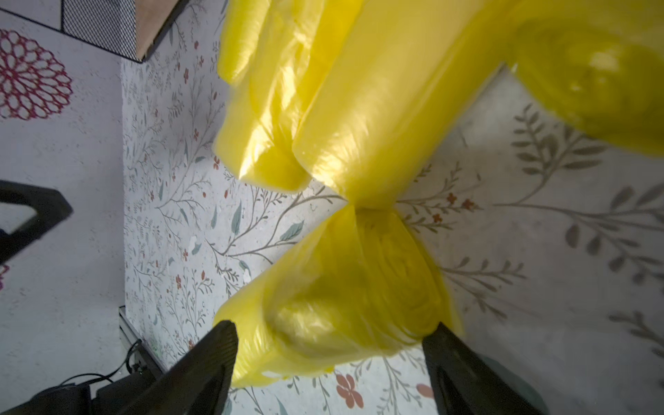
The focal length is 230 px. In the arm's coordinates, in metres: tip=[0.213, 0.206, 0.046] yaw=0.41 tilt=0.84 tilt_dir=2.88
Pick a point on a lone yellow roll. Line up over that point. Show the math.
Lone yellow roll: at (341, 297)
Where the gripper would land: (330, 335)
Gap right in the picture ≈ 0.006 m
Gap up in the picture ≈ 0.017 m
Picture right, in the arm's axes = (cos(yaw), sin(yaw)) = (cos(0.41), sin(0.41)) = (0.917, 0.399)
Picture up, in the arm's axes = (-sin(yaw), cos(yaw)) = (-0.399, 0.917)
Move = gap right × picture right + gap up × picture up = 0.006 × (0.917, 0.399) + 0.017 × (-0.399, 0.917) = (-0.001, 0.018) m
New position = tip + move = (0.213, 0.206) + (-0.001, 0.018) = (0.212, 0.224) m
Length of the move = √((-0.001)² + 0.018²) = 0.018 m
Lined up before moving (within 0.02 m)? 0.018 < 0.02, so yes
